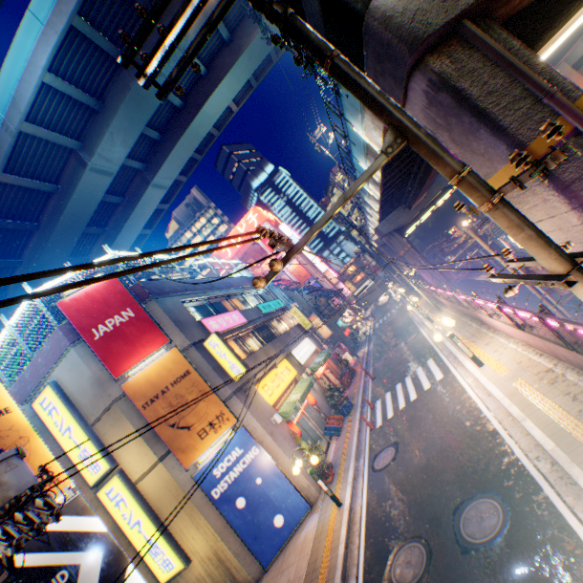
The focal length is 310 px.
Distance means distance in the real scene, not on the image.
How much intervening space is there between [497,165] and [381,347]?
945 inches

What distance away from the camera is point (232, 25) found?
852 inches

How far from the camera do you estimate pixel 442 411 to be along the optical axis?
11.6 m

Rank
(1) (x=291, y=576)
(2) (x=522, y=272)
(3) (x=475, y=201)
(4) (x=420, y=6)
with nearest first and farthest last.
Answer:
(3) (x=475, y=201) → (4) (x=420, y=6) → (1) (x=291, y=576) → (2) (x=522, y=272)

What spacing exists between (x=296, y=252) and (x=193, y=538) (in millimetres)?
13558

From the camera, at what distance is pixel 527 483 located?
6612 millimetres

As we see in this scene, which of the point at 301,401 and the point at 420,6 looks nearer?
the point at 420,6

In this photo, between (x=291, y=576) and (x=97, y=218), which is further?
(x=97, y=218)

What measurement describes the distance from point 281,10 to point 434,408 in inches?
518

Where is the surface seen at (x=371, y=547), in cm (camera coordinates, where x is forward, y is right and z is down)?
(858, 226, 724)

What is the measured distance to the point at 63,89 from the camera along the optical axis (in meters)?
17.1

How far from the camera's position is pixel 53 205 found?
71.1ft

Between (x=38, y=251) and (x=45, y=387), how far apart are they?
48.7 ft

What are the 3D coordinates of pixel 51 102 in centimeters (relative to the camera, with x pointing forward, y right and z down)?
(1753, -1371, -1075)

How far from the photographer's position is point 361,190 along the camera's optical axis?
1069 inches

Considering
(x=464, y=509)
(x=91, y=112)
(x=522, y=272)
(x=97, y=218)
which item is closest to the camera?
(x=464, y=509)

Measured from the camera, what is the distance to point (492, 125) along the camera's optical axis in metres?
6.11

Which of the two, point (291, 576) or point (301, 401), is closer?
point (291, 576)

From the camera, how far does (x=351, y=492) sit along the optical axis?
11452 mm

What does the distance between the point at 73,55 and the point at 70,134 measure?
446 cm

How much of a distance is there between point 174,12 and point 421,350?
2453 cm

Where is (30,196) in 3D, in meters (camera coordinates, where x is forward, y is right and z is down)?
(20.60, -17.58, -6.38)

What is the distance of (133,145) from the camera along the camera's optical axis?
21.3 meters
